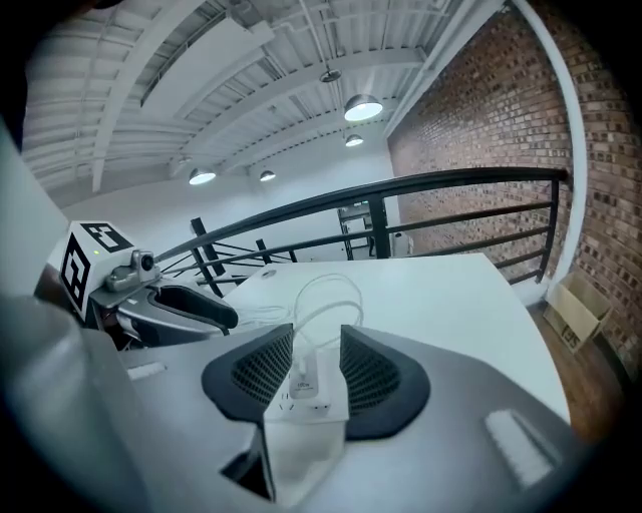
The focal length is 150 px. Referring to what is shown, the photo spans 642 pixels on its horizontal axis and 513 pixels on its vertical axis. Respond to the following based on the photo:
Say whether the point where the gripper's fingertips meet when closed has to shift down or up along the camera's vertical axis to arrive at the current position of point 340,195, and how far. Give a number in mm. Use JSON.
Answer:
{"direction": "up", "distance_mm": 303}

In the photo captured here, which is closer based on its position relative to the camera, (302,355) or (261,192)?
(302,355)

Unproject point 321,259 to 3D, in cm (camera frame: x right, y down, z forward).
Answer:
(10.3, 31.1, 584.0)

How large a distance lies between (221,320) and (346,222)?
6.17 metres

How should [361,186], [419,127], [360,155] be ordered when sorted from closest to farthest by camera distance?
[361,186] < [419,127] < [360,155]

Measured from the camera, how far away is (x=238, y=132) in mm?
2676

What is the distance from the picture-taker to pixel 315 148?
472.3 cm

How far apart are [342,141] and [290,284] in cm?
564.2

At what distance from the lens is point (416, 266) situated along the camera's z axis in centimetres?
35.7

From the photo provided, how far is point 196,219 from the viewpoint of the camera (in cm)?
228.9

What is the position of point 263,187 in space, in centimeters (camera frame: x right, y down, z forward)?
(-221.0, -252.1, 558.7)

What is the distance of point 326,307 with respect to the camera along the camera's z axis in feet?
0.99

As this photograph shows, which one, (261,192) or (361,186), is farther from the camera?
(261,192)

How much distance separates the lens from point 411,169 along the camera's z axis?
3.12 meters

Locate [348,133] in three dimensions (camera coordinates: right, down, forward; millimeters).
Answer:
(1009, -3981, 4333)

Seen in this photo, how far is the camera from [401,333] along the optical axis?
208mm

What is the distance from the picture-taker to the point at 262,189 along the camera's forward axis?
5621 millimetres

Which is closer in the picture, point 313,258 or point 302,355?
point 302,355

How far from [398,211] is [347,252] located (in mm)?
2452

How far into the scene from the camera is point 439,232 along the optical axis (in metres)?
2.47

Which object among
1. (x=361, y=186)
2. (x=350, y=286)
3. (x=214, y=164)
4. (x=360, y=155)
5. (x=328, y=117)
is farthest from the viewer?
(x=360, y=155)

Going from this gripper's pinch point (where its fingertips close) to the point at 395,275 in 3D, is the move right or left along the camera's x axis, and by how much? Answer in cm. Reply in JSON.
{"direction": "right", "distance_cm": 20.0}

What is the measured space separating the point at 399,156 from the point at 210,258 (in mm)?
5332

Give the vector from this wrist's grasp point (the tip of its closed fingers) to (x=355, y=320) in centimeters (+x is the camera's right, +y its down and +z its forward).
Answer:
(7.6, 7.6, 15.7)

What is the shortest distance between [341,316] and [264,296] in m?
0.25

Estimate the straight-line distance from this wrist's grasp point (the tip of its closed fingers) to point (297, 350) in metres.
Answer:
0.17

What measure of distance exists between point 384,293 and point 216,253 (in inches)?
123.40
